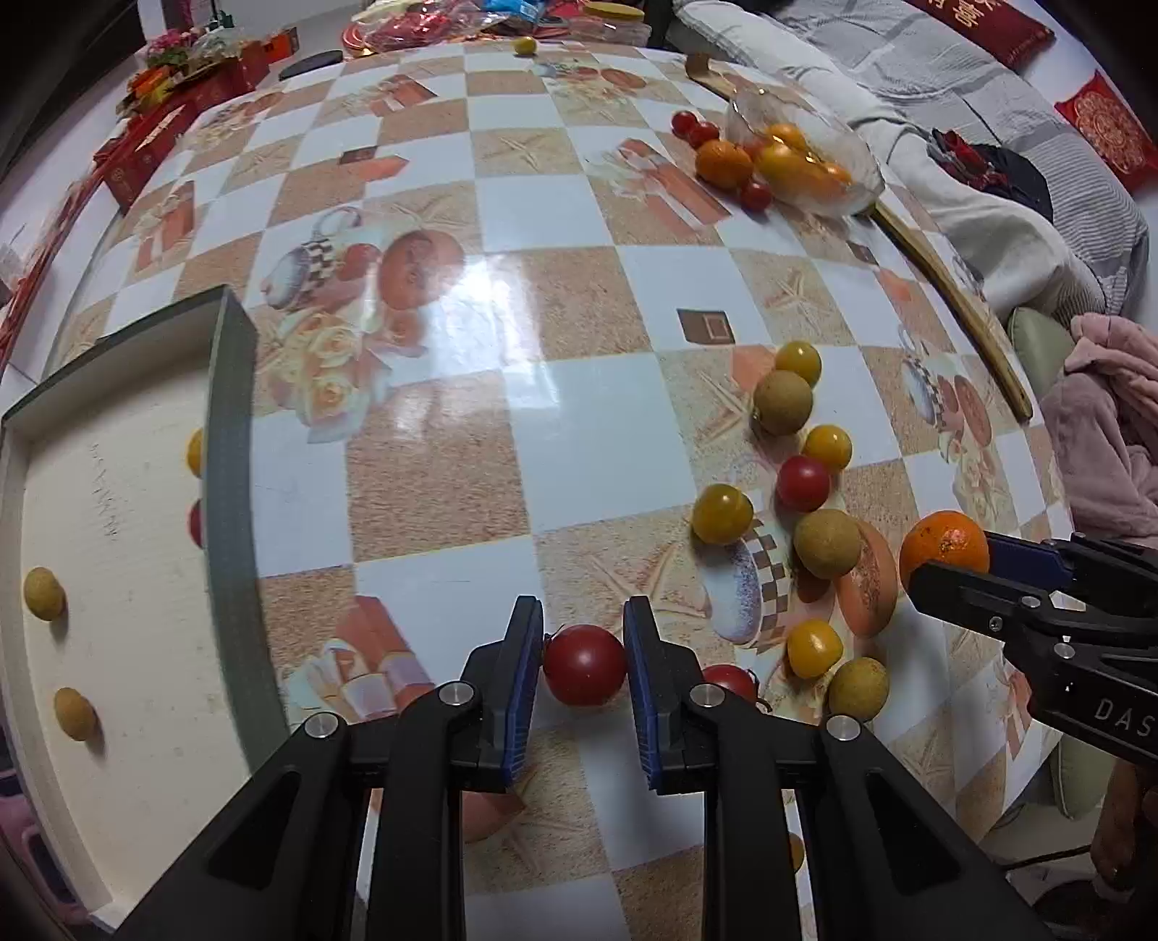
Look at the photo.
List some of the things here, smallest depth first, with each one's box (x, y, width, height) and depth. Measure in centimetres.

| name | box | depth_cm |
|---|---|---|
| brown round fruit | [827, 657, 62, 65] | 13.3 |
| yellow cherry tomato | [786, 619, 57, 61] | 14.1 |
| brown round fruit | [793, 508, 68, 72] | 14.6 |
| yellow cherry tomato | [691, 484, 62, 61] | 14.7 |
| brown round fruit | [753, 369, 60, 66] | 16.0 |
| yellow cherry tomato | [802, 424, 51, 49] | 16.3 |
| yellow cherry tomato | [775, 340, 47, 47] | 17.1 |

